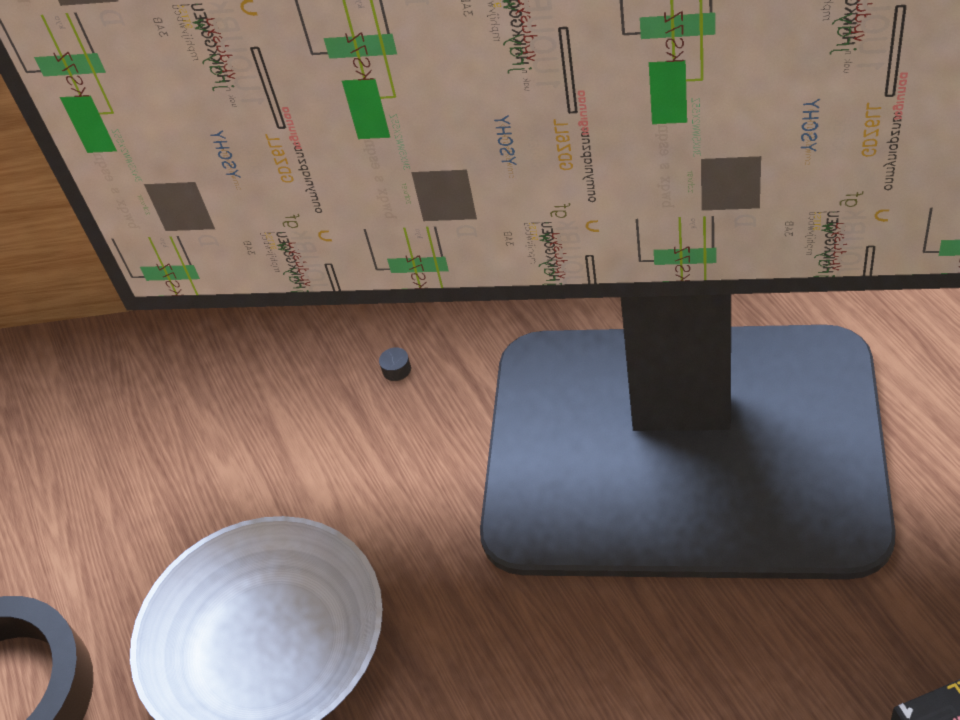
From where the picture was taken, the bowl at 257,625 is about 678 mm away.
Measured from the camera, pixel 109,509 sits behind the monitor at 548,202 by 175 mm.
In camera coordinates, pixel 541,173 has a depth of 561 mm.
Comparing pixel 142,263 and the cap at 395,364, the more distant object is the cap at 395,364.
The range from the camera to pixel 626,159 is 550 mm.
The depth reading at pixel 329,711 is 617 mm.
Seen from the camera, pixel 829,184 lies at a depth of 549 mm.
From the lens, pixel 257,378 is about 800 mm away.
